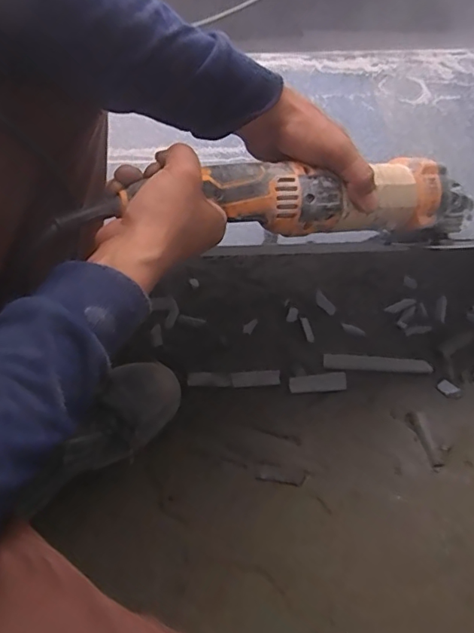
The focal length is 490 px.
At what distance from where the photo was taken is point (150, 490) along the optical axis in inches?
24.26

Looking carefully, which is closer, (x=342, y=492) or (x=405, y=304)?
(x=342, y=492)

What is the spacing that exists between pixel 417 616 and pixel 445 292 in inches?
17.34

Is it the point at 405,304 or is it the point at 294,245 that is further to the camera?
the point at 405,304

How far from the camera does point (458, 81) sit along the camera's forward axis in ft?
2.38

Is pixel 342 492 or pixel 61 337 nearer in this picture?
pixel 61 337

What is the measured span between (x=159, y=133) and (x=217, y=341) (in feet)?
0.96

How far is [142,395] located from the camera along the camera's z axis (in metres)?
0.60

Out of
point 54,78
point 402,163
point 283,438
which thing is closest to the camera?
point 54,78

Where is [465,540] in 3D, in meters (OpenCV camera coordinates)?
(0.263, 0.258, 0.568)

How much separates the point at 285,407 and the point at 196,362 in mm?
139

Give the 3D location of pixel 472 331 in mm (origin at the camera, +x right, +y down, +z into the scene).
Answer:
(343, 21, 717)

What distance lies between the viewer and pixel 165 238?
35.0 centimetres

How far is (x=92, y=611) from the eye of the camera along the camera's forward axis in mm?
196

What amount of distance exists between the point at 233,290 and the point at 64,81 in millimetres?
425

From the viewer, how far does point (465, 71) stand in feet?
2.40

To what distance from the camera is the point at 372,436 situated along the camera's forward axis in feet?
2.08

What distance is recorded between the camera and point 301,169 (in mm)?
438

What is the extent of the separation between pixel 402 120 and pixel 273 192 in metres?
0.35

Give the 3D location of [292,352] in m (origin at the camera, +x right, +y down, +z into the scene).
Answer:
(0.078, 0.050, 0.693)

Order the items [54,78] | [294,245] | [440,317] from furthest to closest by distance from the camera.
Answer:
[440,317] → [294,245] → [54,78]

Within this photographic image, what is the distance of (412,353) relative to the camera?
701 mm

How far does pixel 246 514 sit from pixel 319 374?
8.00 inches
